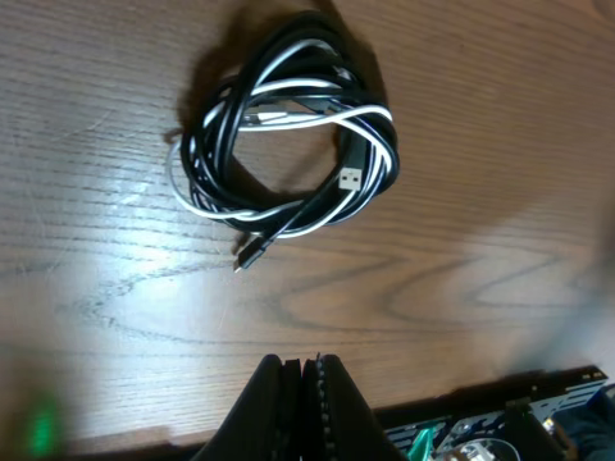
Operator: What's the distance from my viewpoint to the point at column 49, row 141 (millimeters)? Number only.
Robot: 179
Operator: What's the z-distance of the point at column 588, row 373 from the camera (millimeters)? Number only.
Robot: 615
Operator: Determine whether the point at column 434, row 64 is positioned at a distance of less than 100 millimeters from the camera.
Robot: No
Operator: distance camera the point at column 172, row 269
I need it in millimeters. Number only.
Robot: 242
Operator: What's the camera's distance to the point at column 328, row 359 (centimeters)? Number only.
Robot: 8.9
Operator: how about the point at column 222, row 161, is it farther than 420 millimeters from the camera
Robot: No
